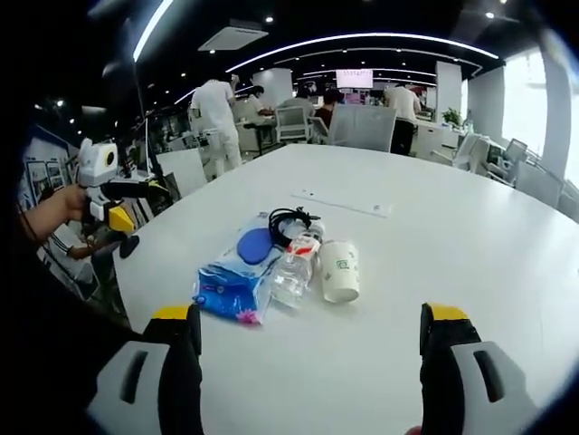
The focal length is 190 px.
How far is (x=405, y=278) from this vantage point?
305 millimetres

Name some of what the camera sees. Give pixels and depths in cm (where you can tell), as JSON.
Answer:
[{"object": "red label", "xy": [304, 250], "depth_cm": 31.6}, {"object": "thin white strip", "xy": [342, 203], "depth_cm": 53.1}, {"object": "coiled black cable", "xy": [287, 215]}, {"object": "white paper cup", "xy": [340, 270], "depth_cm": 27.0}, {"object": "large white round-edged table", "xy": [470, 245]}, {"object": "blue round lid", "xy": [256, 243], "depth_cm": 40.3}]

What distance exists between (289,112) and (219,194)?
239.2cm

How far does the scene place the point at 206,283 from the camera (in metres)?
0.298

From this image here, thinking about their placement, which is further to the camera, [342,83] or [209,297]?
[342,83]

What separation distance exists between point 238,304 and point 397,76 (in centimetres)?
608.4

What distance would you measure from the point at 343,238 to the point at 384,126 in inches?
34.29

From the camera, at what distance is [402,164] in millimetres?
778

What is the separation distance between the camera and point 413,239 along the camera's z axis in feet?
1.255

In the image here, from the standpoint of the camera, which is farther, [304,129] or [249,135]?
[249,135]

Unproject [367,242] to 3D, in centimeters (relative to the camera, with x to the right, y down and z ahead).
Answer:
(13.4, 4.5, 39.5)

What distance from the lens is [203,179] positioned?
2.086m

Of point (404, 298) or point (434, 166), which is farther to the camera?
point (434, 166)

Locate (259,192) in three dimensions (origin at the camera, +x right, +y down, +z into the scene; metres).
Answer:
(-0.157, -0.099, 0.639)

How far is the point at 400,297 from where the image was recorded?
276 millimetres

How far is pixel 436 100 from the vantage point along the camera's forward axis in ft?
11.215

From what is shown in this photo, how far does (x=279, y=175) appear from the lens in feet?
2.451

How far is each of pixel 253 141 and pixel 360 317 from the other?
4209mm
